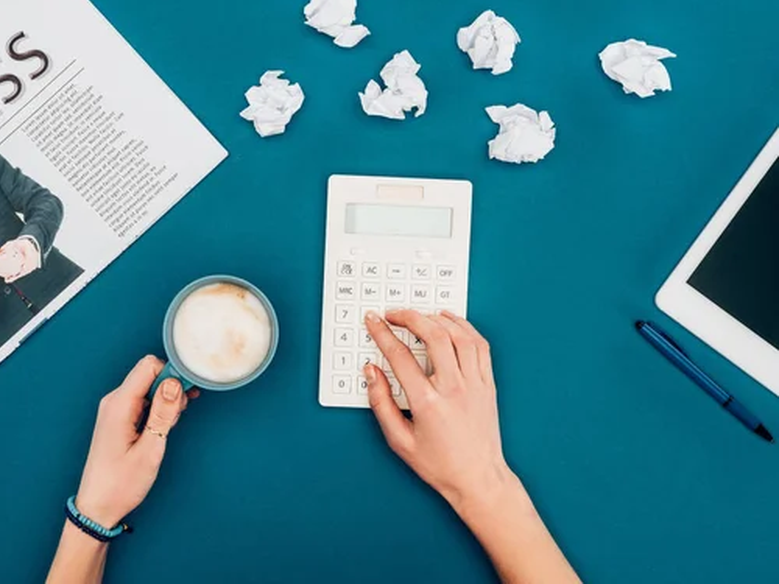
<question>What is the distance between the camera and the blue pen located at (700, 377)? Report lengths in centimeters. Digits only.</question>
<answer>81.1</answer>
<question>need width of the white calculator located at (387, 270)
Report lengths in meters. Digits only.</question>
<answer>0.120</answer>
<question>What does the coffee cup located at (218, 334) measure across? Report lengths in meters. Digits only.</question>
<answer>0.084</answer>
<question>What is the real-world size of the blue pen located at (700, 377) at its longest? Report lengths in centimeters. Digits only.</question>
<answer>14.2</answer>
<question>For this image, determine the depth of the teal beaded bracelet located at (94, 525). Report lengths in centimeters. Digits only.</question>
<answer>78.7</answer>
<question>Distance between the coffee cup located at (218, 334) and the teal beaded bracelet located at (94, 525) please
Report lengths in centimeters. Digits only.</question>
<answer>18.2</answer>
